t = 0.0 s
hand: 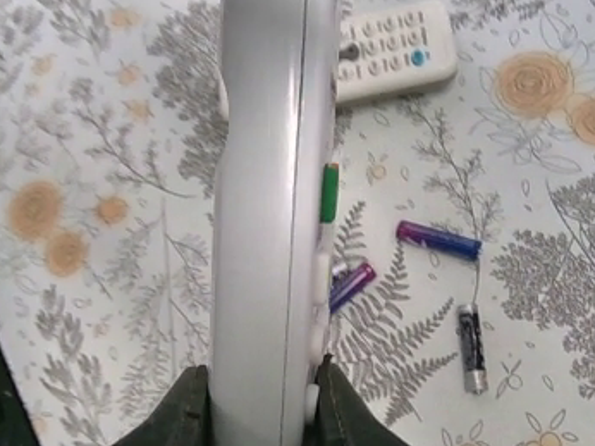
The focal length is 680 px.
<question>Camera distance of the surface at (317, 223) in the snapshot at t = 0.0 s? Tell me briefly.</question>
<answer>Depth: 10.6 cm.</answer>
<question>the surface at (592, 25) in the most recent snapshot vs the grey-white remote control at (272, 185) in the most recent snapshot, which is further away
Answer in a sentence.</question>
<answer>The surface at (592, 25) in the most recent snapshot is farther.</answer>
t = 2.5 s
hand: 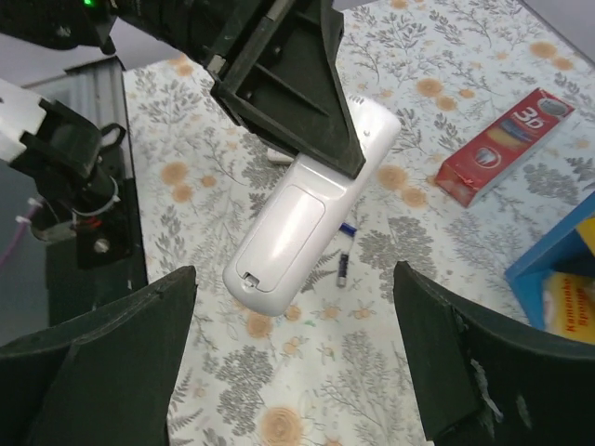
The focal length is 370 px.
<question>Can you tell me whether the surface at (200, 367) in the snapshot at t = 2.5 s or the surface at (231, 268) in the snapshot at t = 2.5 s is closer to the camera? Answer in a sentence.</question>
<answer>The surface at (231, 268) in the snapshot at t = 2.5 s is closer to the camera.</answer>
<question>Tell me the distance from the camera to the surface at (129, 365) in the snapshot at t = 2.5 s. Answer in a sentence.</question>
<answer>It's 9.2 cm away.</answer>
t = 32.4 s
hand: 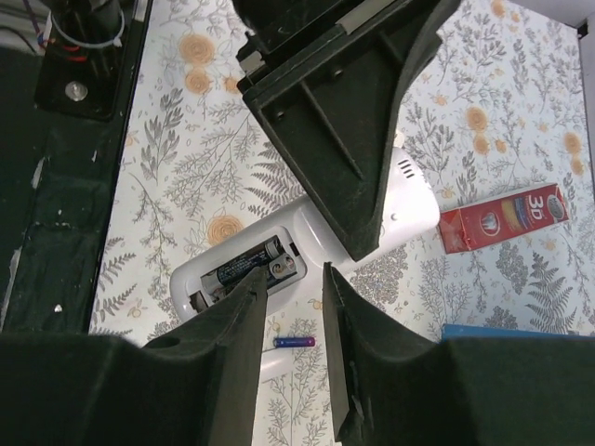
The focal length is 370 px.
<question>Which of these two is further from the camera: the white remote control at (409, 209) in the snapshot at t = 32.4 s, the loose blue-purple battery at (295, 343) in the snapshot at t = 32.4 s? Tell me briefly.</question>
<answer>the loose blue-purple battery</answer>
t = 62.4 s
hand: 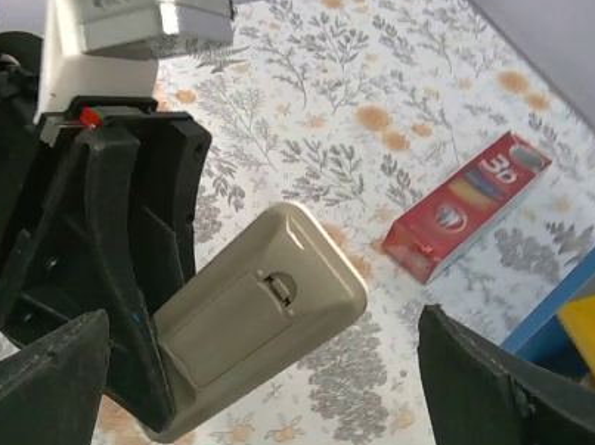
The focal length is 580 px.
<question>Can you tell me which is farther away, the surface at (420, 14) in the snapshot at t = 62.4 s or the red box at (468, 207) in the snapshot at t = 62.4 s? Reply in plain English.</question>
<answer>Probably the surface at (420, 14) in the snapshot at t = 62.4 s.</answer>
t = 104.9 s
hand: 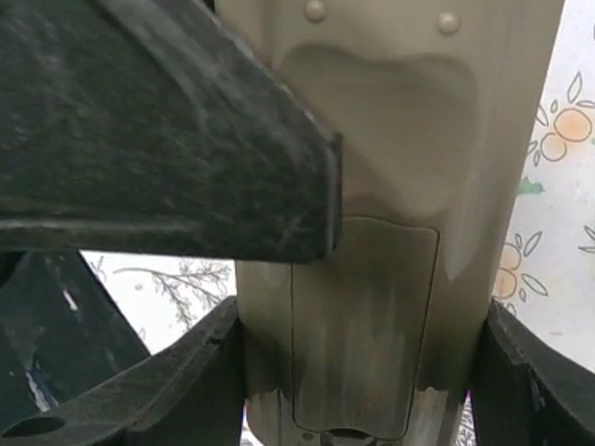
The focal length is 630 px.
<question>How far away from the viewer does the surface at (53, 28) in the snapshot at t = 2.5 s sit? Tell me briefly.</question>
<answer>Around 23.2 cm.</answer>
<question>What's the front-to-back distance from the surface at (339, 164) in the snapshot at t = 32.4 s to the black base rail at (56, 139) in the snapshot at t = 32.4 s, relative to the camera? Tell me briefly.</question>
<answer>19.4 cm, approximately.</answer>
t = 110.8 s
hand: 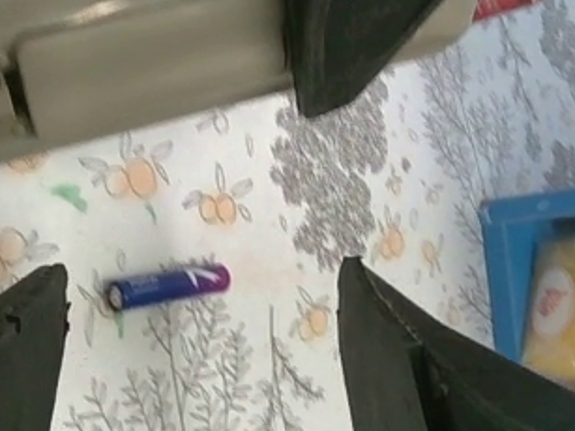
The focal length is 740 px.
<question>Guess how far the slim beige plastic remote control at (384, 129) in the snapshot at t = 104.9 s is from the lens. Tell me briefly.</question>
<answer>9.1 cm.</answer>
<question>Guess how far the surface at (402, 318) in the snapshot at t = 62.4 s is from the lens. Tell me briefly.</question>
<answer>Depth: 50.9 cm.</answer>
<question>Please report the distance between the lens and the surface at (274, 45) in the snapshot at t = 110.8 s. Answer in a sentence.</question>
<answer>I'd say 15.1 cm.</answer>
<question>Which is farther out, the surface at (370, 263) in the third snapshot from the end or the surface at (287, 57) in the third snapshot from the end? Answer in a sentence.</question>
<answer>My answer is the surface at (287, 57) in the third snapshot from the end.</answer>
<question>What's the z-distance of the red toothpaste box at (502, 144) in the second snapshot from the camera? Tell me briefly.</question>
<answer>Approximately 44.7 cm.</answer>
